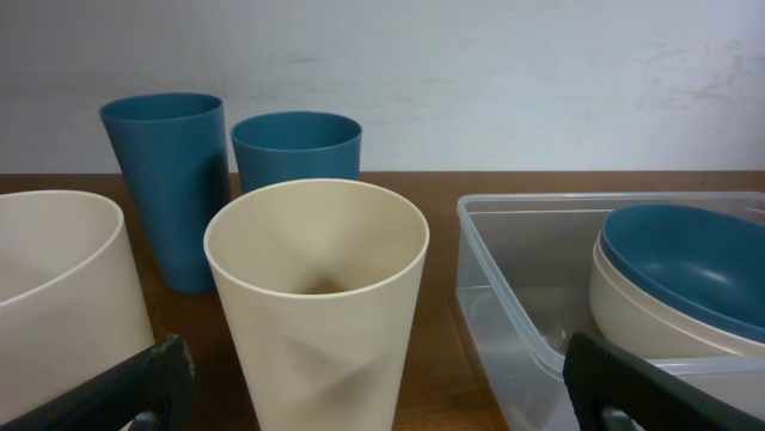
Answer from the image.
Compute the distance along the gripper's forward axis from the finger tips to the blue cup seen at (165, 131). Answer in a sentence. For the fingertips to be even with the blue cup seen at (165, 131), the arm must advance 20.7 cm.
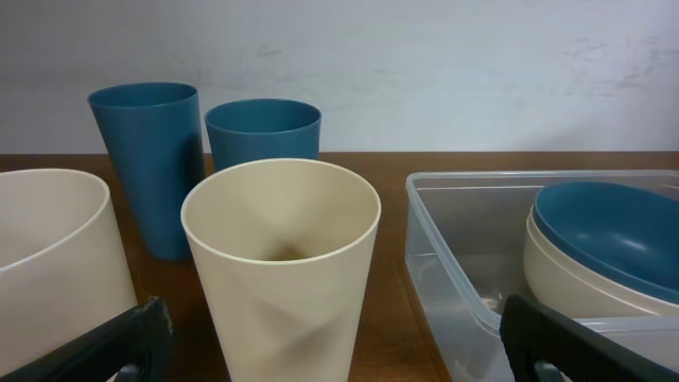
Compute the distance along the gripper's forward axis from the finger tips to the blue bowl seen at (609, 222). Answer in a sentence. For the fingertips to be even with the blue bowl seen at (609, 222), the arm must advance 23.7 cm.
